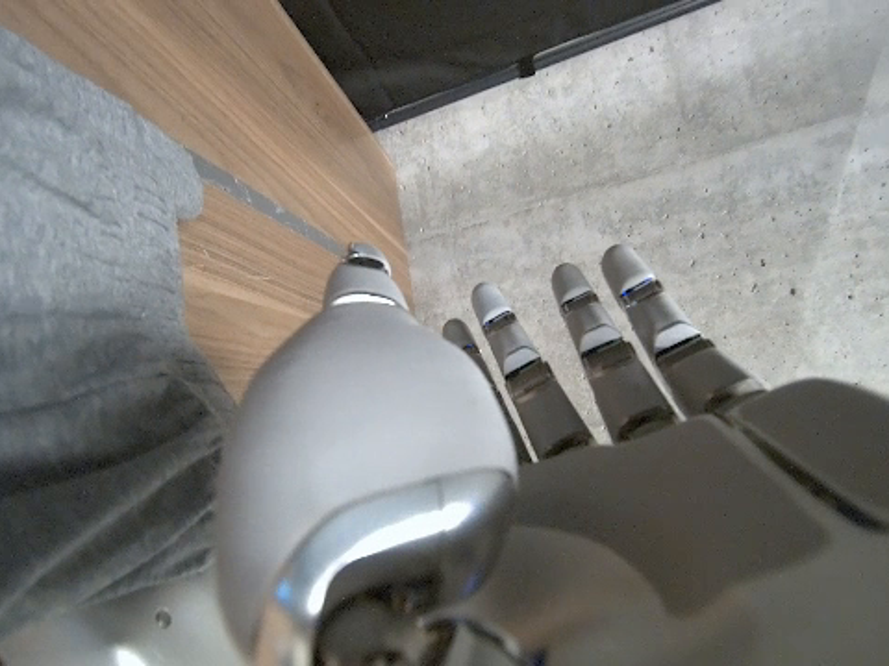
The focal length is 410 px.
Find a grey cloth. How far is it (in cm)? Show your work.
Pixel: (45, 400)
Endpoints: (48, 60), (48, 615)
Span in pixels = 615 − 60 = 555 px
True span ≈ 22.9 cm
Distance from the camera = focal length × true span / span in pixels = 410 × 22.9 / 555 = 16.9 cm
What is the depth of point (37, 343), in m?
0.168
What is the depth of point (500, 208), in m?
0.734
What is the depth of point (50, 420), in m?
0.157
